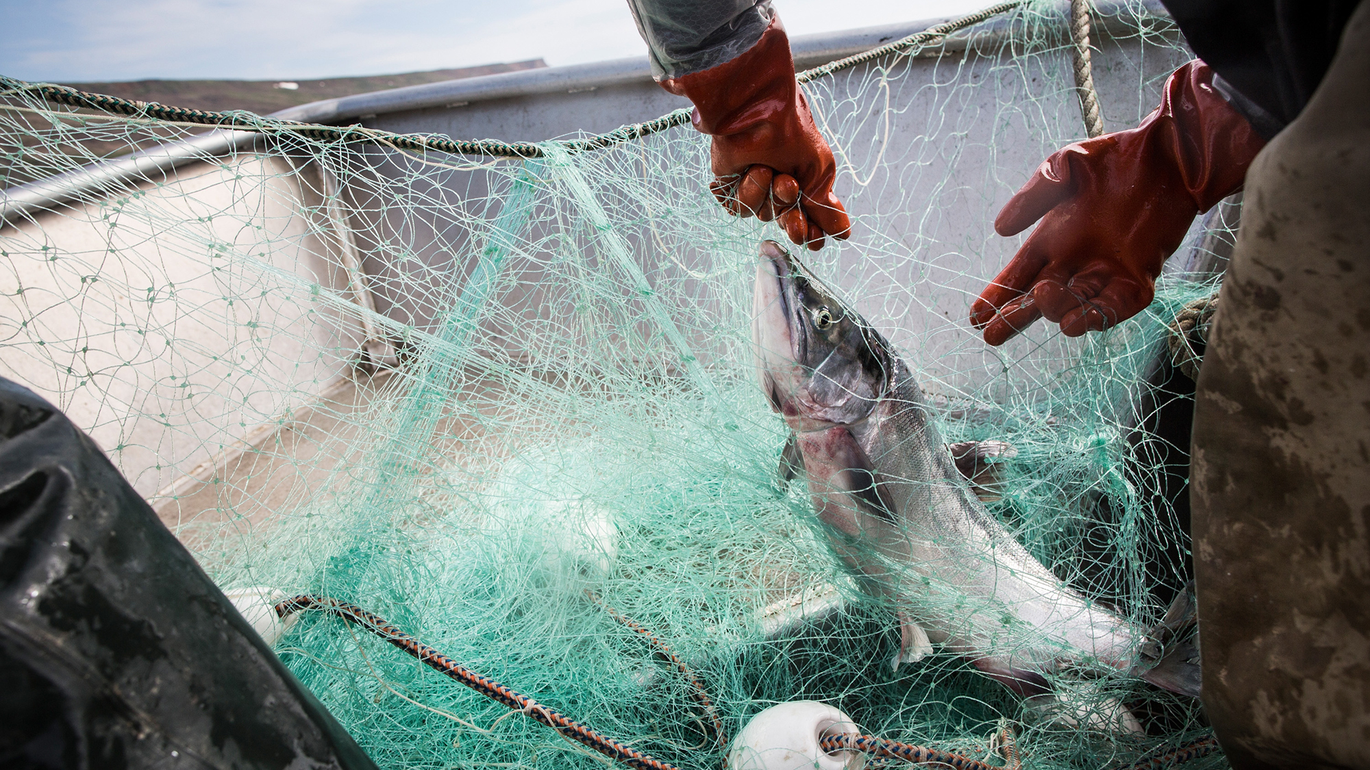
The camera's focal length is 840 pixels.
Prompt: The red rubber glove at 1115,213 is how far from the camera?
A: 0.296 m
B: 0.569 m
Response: B

